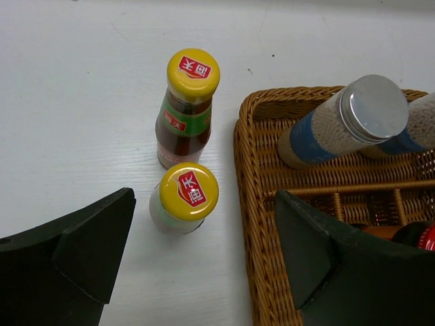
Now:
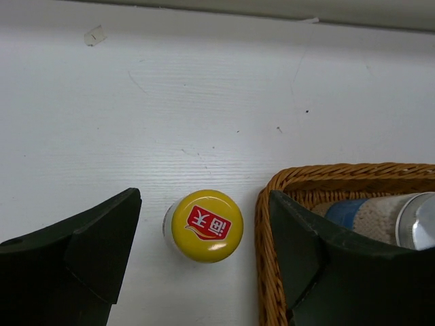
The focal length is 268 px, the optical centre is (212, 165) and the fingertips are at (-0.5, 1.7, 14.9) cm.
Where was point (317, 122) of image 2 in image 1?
[282, 64]
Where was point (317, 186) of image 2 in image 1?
[284, 113]
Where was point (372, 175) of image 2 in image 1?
[328, 96]
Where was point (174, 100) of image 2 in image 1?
[155, 47]
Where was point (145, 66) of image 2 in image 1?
[126, 19]
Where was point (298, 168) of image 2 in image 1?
[265, 91]
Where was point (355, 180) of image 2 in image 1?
[314, 100]
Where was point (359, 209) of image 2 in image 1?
[314, 113]
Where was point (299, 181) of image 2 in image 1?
[267, 101]
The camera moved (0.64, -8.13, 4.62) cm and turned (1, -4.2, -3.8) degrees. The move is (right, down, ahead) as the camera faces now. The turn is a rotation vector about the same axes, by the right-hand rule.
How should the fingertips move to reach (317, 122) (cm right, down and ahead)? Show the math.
Match in image 1: (282, 64)
Lens distortion: small
Without the rotation = (282, 64) rotated by (-1, 4.2, 3.8) degrees = (309, 73)
Shift in y = 73 - 122 = -49 px
Pixels from centre = 73 - 165 = -92 px
Depth = (focal length * move down - pixels from centre * move ahead) / shift = (268 * (-8.13) - (-92) * 4.62) / (-49) = (-2178.84 - (-425.04)) / (-49) = -1753.8 / (-49) = 35.8 cm
Right of the camera = (x - centre x) * depth / focal length = (317 - 212) * 35.8 / 268 = 14.0 cm
Down from the camera = (y - centre y) * depth / focal length = (122 - 165) * 35.8 / 268 = -5.7 cm
Offset = (right, down, depth) - fingertips = (14.0, -5.7, 35.8) - (-0.5, 1.7, 14.9) = (14.5, -7.4, 20.9) cm
Between the fingers? no
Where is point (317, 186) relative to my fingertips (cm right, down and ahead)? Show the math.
Match in image 1: (284, 113)
Lens distortion: small
Without the rotation = (284, 113) rotated by (-1, 4.2, 3.8) degrees = (308, 122)
Shift in y = 122 - 186 = -64 px
Pixels from centre = 122 - 165 = -43 px
Depth = (focal length * move down - pixels from centre * move ahead) / shift = (268 * (-8.13) - (-43) * 4.62) / (-64) = (-2178.84 - (-198.66)) / (-64) = -1980.18 / (-64) = 30.9 cm
Right of the camera = (x - centre x) * depth / focal length = (317 - 212) * 30.9 / 268 = 12.1 cm
Down from the camera = (y - centre y) * depth / focal length = (186 - 165) * 30.9 / 268 = 2.4 cm
Offset = (right, down, depth) - fingertips = (12.1, 2.4, 30.9) - (-0.5, 1.7, 14.9) = (12.6, 0.7, 16.0) cm
Between the fingers? no
